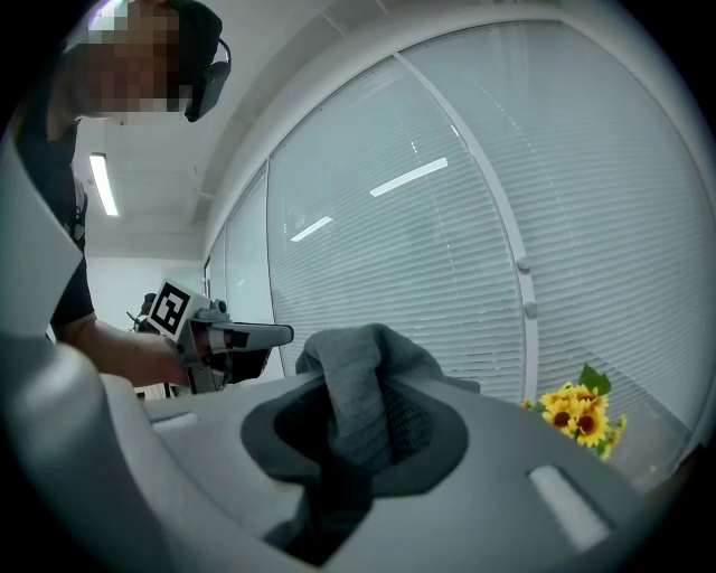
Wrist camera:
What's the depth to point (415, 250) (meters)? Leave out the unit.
0.486
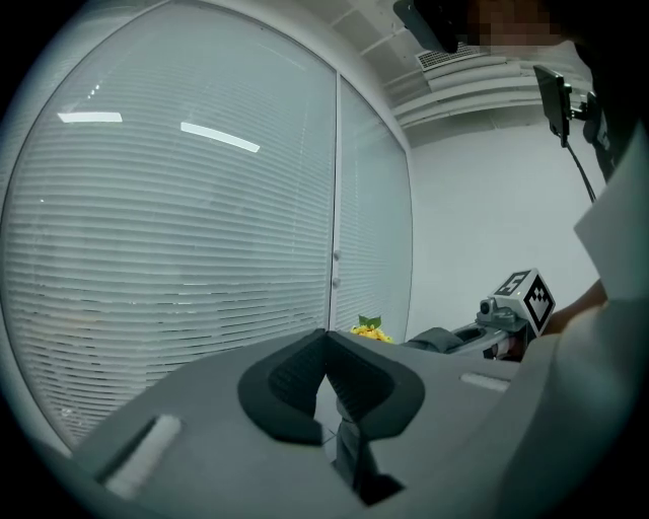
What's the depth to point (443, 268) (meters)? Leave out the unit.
1.245
